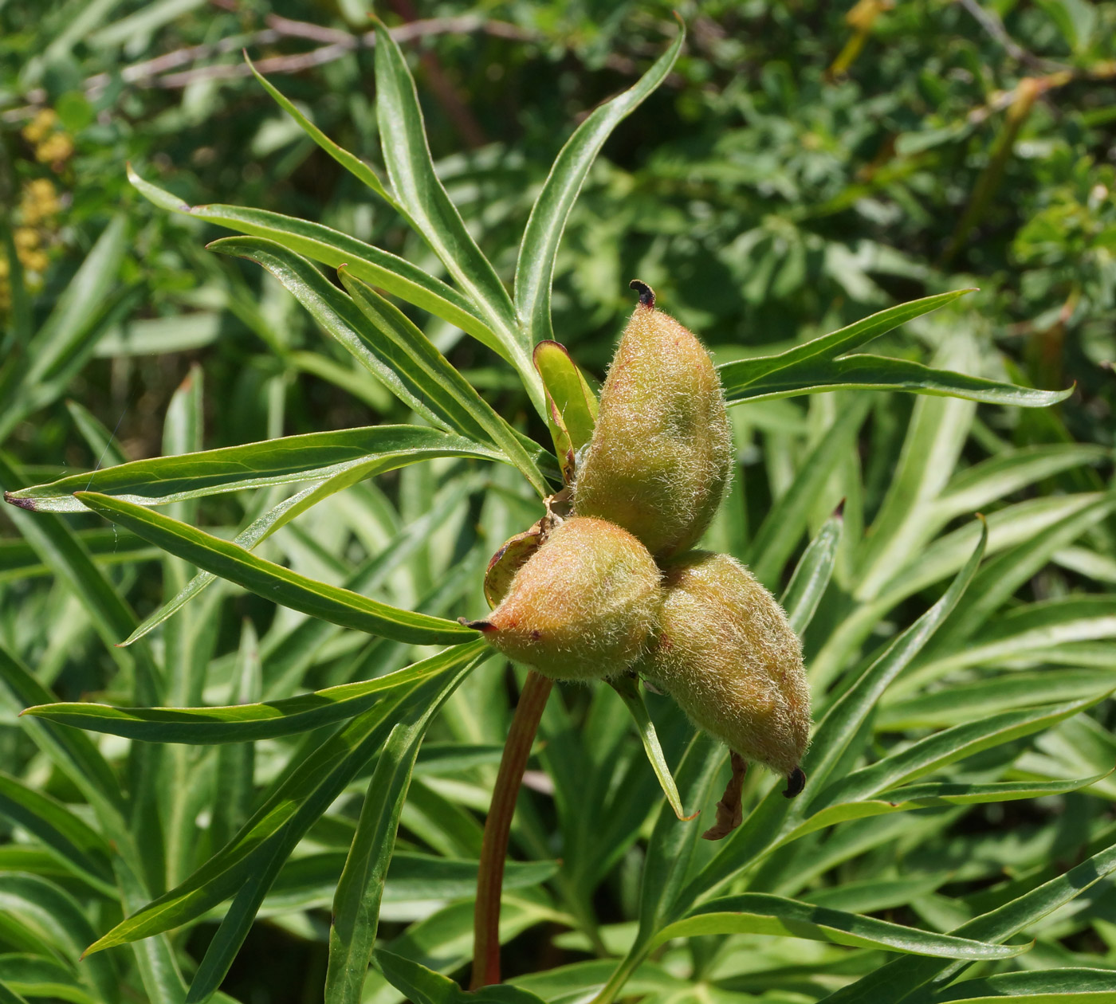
distance camera to the peony seed pod at (656, 437) (cm)	18.8
camera range to the surface at (764, 674) (cm)	18.8
the surface at (395, 358) depth (cm)	20.6
sensor-to-surface at (414, 697) distance (cm)	20.3
viewer distance to the surface at (426, 698) (cm)	20.3
